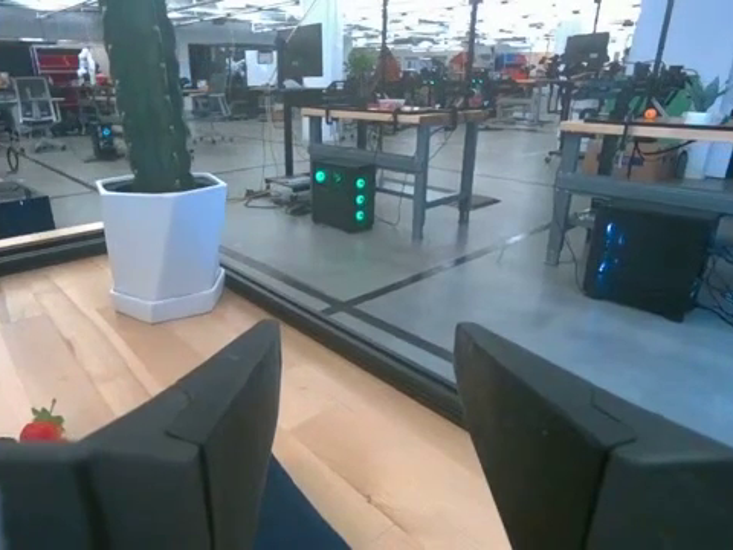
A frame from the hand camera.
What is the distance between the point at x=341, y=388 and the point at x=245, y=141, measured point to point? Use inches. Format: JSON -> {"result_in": 160.1}
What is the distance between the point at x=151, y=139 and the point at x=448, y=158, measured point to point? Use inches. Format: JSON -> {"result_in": 151.0}
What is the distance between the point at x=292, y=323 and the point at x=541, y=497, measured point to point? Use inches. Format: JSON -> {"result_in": 18.3}
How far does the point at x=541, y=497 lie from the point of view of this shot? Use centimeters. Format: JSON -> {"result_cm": 7.7}
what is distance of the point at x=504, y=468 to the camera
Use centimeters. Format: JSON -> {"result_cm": 8.7}
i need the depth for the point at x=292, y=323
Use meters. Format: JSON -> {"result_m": 0.529}
